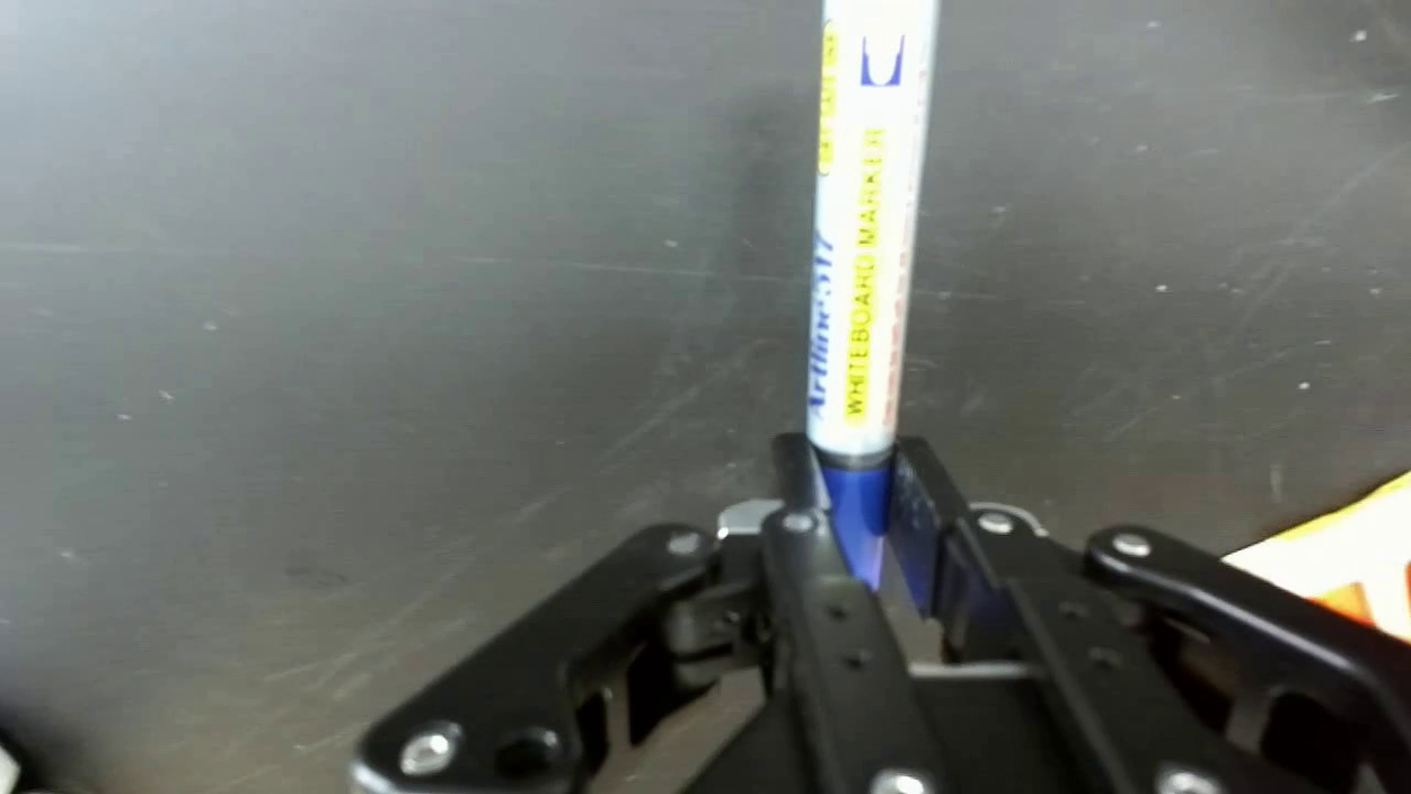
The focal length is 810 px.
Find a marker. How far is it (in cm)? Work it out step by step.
Pixel: (860, 169)
Endpoints: (811, 286), (908, 293)
Span in the image = √((908 - 811)² + (293 - 286)²) = 97 px
Actual span ≈ 1.8 cm
Depth = focal length × actual span / span in the image = 810 × 1.8 / 97 = 15.0 cm
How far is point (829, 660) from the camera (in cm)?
8.9
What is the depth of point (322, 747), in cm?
31.8
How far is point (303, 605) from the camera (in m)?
0.29
